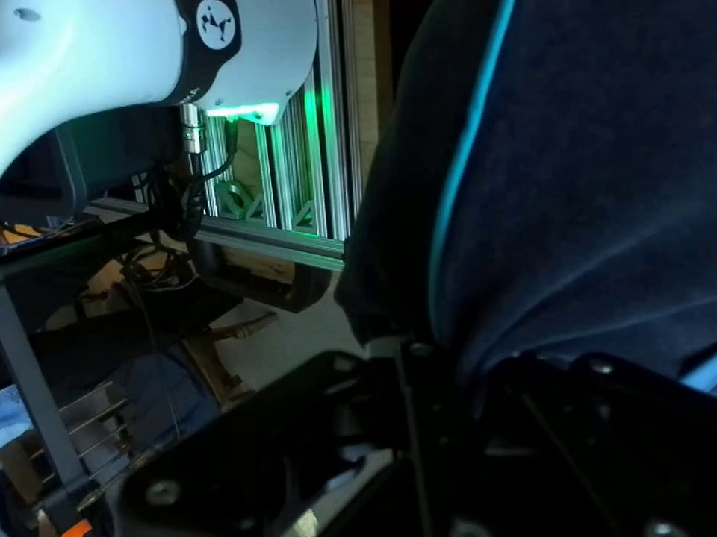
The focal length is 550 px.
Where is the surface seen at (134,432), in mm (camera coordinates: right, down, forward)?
(-838, 612, 2002)

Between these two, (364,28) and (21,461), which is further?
(21,461)

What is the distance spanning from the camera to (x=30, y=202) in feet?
1.94

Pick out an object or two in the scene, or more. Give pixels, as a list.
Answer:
- pillow [626,164]

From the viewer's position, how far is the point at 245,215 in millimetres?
664

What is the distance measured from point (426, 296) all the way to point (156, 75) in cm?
35.7

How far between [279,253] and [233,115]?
0.546 ft

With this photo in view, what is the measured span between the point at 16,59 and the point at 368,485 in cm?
37.7

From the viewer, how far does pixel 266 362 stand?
2100 mm

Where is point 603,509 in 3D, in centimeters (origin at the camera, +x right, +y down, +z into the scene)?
(3.3, 3.3, 7.6)

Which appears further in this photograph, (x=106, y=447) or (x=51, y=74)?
(x=106, y=447)

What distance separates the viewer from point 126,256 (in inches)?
35.52

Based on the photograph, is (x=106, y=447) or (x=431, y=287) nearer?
(x=431, y=287)

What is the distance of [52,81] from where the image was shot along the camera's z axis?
14.01 inches

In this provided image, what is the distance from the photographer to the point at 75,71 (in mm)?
363

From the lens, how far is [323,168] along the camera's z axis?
55.8cm

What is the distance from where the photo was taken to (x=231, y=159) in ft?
1.92

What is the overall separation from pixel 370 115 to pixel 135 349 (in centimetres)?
121.9
